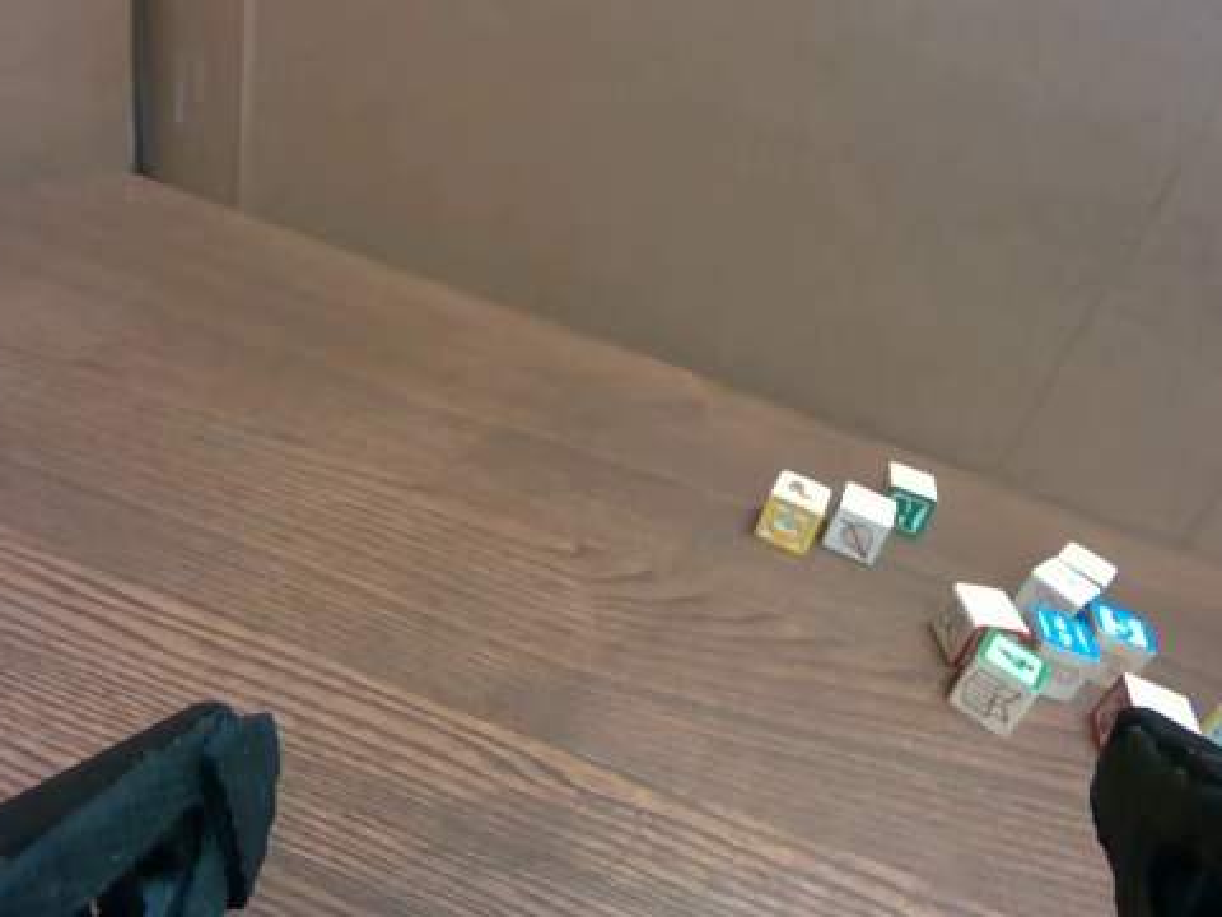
### Which way must the camera pan, right or left, for the pale cube at pixel (999, 683) to leave the frame without ever passing the middle?
A) right
B) left
B)

### If the image is covered over from the bottom upward, is the pale cube at pixel (999, 683) hidden before the white cube at pixel (864, 518)?
A) yes
B) no
A)

### Reading the photo right to left like a line of Arabic text, do you come to the white cube at pixel (864, 518) before or after the photo's centre?
A) before
B) after
A)

### Filling the blank in 'the pale cube at pixel (999, 683) is to the ___ of the yellow cube at pixel (790, 520)', which word makes it false, right or left?
A) left
B) right
A)

